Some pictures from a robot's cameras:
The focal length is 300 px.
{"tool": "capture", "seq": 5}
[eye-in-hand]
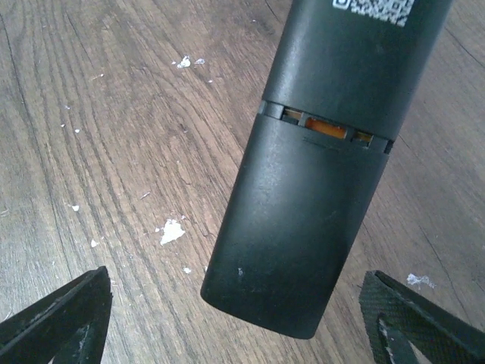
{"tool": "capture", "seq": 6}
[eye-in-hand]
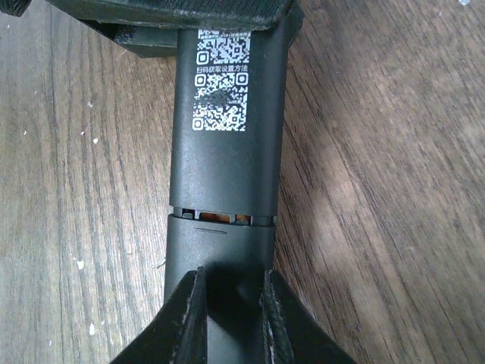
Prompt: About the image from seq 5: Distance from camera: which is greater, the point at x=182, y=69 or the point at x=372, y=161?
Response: The point at x=182, y=69

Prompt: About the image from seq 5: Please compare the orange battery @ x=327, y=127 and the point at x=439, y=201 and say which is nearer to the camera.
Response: The orange battery @ x=327, y=127

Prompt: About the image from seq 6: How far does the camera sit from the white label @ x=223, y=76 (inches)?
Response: 3.8in

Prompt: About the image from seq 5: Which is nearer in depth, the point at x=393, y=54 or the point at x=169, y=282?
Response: The point at x=393, y=54

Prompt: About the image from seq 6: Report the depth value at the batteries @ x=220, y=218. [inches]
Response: 3.9in

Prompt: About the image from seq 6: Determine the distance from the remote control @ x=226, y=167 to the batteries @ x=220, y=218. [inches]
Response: 0.7in

